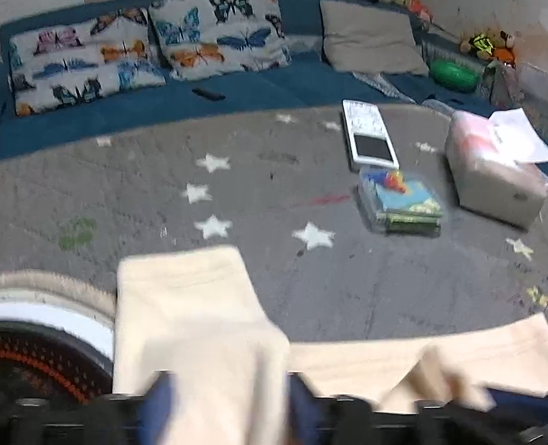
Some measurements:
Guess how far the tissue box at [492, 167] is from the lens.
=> 0.308 metres.
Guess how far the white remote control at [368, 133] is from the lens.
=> 0.406 metres.
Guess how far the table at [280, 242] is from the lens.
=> 0.273 metres.
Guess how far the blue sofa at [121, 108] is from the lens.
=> 1.256 metres.
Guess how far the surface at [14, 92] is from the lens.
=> 1.262 metres.
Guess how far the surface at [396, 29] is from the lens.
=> 2.001 metres.
